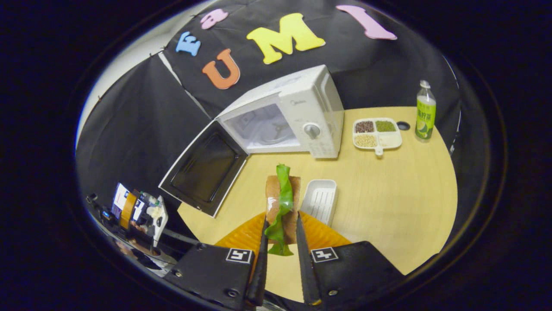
Operator: Estimate the distance between the camera and the microwave at (317, 101).
Robot: That's 253 mm.
Operator: What's nearer the camera in this picture, pixel (330, 145) or the empty white tray at (321, 201)?
Robot: The empty white tray at (321, 201) is the nearer one.
Operator: Of pixel (278, 86) and pixel (278, 161), which is a longer way from the camera?
Robot: It would be pixel (278, 161).
Operator: Between the microwave at (317, 101) and pixel (388, 203), how far is it?
Robot: It's about 295 mm.
